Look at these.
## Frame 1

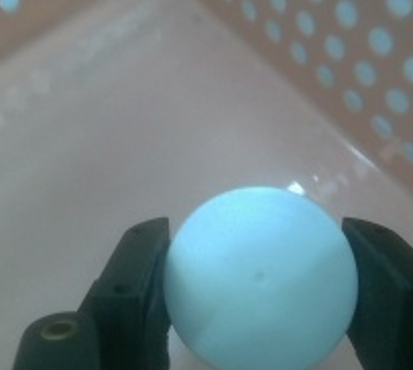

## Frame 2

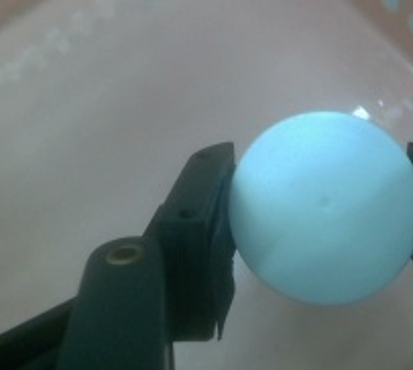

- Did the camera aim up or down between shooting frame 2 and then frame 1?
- up
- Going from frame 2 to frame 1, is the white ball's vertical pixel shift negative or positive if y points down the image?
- positive
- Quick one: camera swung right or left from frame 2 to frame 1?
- right
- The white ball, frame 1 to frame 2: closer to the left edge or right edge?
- right edge
